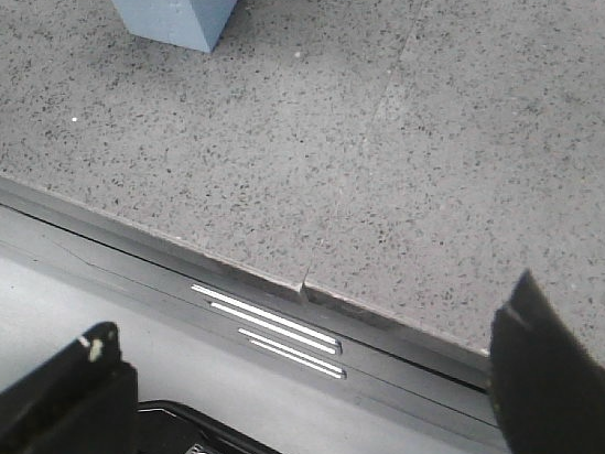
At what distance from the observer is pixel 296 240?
0.984 ft

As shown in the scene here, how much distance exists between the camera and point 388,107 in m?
0.326

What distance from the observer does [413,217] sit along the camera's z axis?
299 millimetres

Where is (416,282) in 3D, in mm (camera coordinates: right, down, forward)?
(59, 29, 286)

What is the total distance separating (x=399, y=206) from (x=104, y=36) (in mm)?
230

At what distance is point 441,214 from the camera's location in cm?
29.8

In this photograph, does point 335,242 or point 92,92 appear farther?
point 92,92

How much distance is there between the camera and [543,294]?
278 mm

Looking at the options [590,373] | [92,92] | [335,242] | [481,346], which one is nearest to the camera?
[590,373]

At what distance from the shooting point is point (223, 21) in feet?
1.160

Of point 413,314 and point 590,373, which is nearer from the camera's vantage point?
point 590,373

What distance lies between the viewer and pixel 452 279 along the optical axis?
28.5 centimetres

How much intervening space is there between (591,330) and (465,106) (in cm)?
13.9

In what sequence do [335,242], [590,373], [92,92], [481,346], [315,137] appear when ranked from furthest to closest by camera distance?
[92,92], [315,137], [335,242], [481,346], [590,373]

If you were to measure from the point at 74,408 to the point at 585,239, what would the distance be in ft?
0.884

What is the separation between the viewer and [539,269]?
28.3 centimetres

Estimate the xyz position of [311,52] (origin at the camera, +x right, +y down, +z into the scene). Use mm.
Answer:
(6, -112, 345)

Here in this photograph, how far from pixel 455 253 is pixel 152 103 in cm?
20.6

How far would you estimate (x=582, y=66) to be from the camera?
324 mm

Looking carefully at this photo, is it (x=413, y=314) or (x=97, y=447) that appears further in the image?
(x=413, y=314)

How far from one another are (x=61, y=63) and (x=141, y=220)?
134 mm

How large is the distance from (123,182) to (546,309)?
240 millimetres

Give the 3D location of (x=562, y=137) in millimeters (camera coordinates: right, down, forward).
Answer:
(147, -51, 309)
